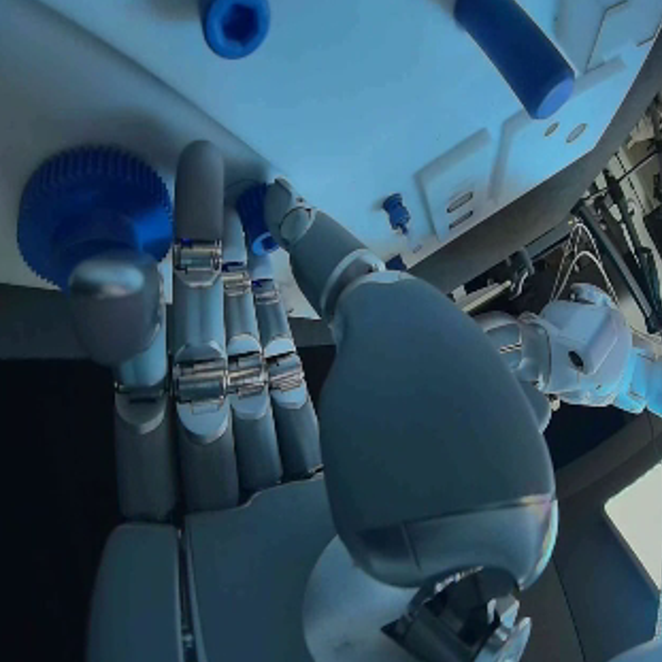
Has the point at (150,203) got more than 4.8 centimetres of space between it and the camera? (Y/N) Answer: Y
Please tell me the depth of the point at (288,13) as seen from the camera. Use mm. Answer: That's 54 millimetres.
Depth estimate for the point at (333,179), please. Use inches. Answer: Around 5.2 inches.
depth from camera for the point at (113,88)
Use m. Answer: That's 0.054 metres.
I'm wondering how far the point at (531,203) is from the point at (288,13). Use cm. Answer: They're about 38.7 centimetres apart.
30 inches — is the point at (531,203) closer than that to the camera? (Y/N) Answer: Y
